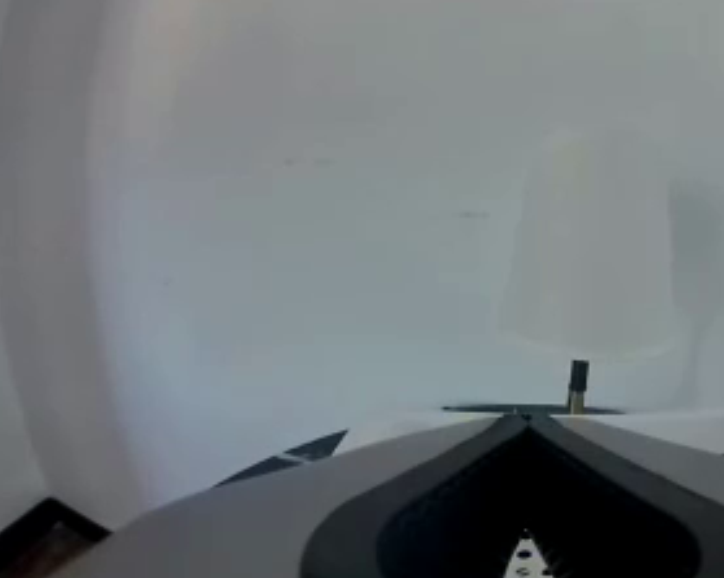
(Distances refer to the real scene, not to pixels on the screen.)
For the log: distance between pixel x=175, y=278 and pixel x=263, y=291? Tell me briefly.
Straight line: 7.5 inches.

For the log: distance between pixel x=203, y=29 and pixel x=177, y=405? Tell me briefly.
Straight line: 27.5 inches.

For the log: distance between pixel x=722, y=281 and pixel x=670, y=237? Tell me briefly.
Straight line: 4.7 inches.

